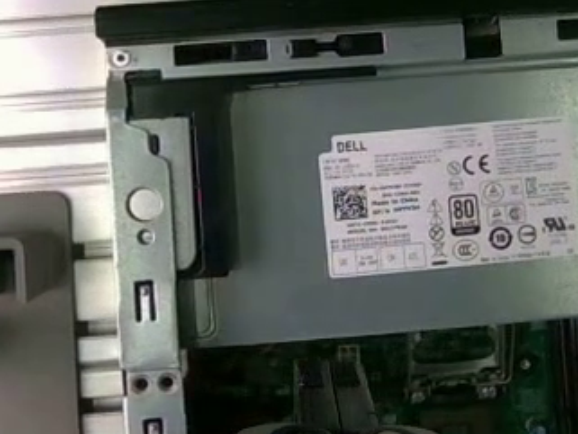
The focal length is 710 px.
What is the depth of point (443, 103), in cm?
21.5
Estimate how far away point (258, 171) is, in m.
0.213
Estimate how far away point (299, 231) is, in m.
0.213
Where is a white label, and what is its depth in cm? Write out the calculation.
Pixel: (470, 193)
Endpoints: (323, 208), (575, 184)
Size in the image = √((575 - 323)² + (208 - 184)²) = 253 px
Actual size ≈ 7.7 cm
Distance = focal length · actual size / size in the image = 710 · 7.7 / 253 = 21.6 cm
